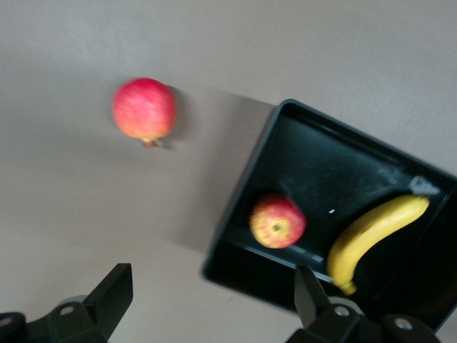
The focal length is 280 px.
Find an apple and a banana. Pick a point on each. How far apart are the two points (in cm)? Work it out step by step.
Apple: pixel (276, 219), depth: about 36.0 cm
Banana: pixel (400, 211), depth: about 38.3 cm
Difference across the image: about 17.8 cm
Depth difference = 38.3 - 36.0 = 2.3 cm
Straight-line distance = sqrt(difference across the image^2 + depth difference^2) = sqrt(17.8^2 + 2.3^2) = 17.9 cm
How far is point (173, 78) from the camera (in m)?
0.38
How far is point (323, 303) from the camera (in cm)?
11.5
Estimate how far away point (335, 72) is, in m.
0.37
